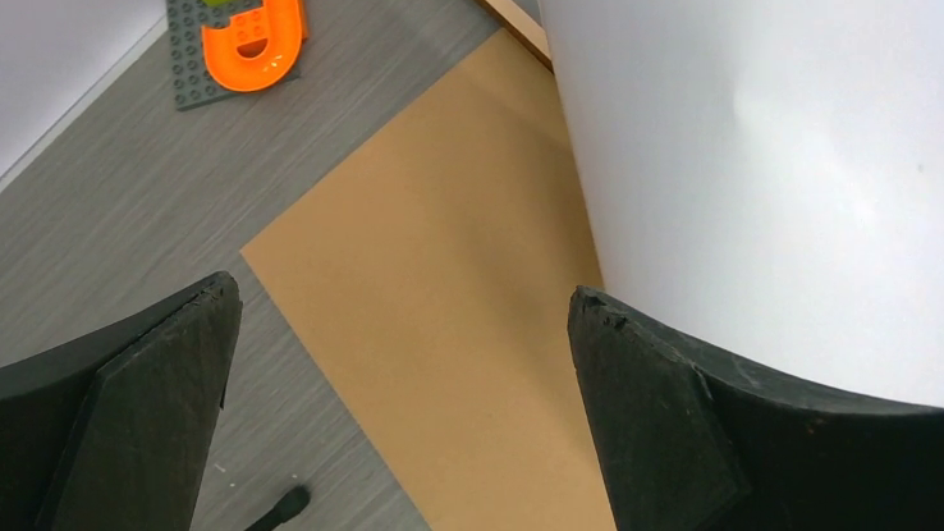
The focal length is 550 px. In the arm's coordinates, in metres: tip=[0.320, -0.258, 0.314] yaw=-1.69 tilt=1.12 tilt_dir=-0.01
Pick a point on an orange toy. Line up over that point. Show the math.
Orange toy: at (250, 47)
Spot straight below the gripper: (491, 335)
Offset right in the image ≈ -0.210 m
Offset up in the image ≈ 0.259 m
Image right, in the arm's axes = (cos(yaw), sin(yaw)) = (cos(-1.69), sin(-1.69)) = (-0.119, -0.993)
Image up, in the arm's axes = (-sin(yaw), cos(yaw)) = (0.993, -0.119)
Move = offset right × image right + offset up × image up = -0.210 × (-0.119, -0.993) + 0.259 × (0.993, -0.119) = (0.282, 0.178) m
Target = tip + move = (0.320, -0.258) + (0.282, 0.178) = (0.602, -0.080) m
Distance to move = √(0.282² + 0.178²) = 0.333 m
Lined up already (within 0.02 m)? 0.333 ≥ 0.02, so no
